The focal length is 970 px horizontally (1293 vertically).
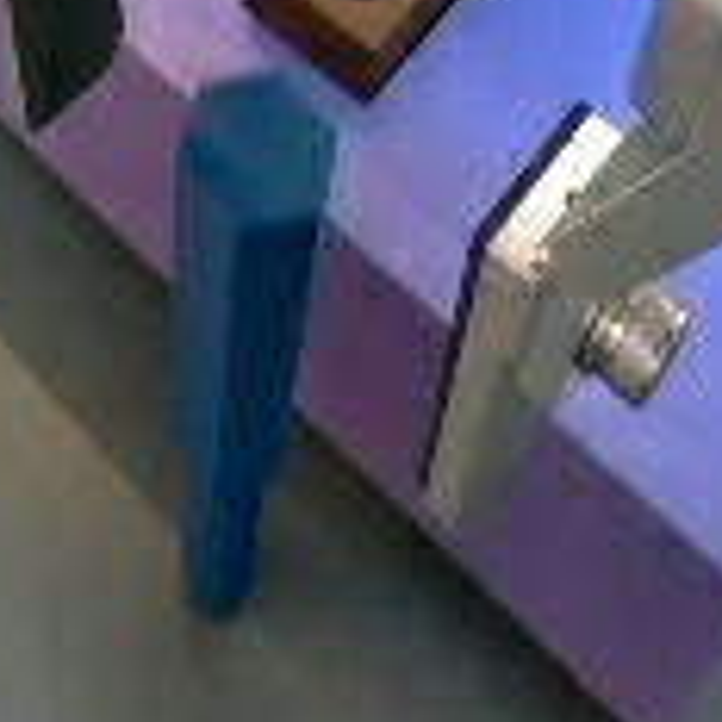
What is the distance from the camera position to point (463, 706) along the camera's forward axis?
208 mm

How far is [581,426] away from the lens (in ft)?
0.578

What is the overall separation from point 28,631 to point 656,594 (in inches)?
4.84

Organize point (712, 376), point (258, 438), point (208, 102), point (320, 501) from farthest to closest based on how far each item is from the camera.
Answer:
point (320, 501), point (712, 376), point (258, 438), point (208, 102)

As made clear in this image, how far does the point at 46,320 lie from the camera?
230mm

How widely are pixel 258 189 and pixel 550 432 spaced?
74mm

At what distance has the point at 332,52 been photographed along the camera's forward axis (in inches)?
7.91

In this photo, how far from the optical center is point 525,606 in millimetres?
207

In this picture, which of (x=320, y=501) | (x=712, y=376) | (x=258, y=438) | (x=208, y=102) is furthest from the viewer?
(x=320, y=501)

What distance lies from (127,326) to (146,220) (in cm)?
2.0

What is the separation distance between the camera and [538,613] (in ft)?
0.672

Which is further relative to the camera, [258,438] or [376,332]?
[376,332]

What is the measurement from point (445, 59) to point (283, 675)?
0.337ft

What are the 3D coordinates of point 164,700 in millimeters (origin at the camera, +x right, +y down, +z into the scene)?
(-40, 53, 195)

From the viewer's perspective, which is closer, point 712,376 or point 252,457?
point 252,457

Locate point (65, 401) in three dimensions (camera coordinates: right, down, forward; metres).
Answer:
(-0.069, 0.007, 0.221)

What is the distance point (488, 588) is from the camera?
213 millimetres

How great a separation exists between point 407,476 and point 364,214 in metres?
0.046

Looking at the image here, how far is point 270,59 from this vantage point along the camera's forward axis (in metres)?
0.204

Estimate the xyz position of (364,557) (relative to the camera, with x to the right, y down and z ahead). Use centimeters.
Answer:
(0.0, 3.3, 21.9)

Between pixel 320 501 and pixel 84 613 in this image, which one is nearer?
pixel 84 613

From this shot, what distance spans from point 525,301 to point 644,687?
10.4cm

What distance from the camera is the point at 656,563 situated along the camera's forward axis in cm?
17.7
